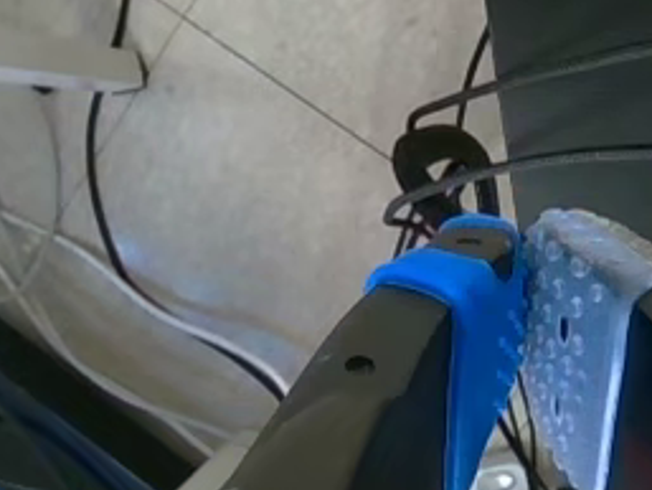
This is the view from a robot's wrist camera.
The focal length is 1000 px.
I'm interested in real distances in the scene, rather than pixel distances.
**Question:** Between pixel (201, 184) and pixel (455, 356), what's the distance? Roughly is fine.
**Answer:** 0.83 meters

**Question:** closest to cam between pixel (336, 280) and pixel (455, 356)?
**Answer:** pixel (455, 356)

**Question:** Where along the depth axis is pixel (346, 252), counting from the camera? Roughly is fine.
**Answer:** 0.90 meters

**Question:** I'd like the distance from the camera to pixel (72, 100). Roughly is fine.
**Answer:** 0.94 meters

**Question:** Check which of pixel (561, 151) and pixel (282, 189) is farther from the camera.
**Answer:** pixel (282, 189)

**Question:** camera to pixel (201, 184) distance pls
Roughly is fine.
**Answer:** 0.92 meters

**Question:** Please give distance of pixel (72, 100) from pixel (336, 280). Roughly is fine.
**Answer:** 0.29 meters

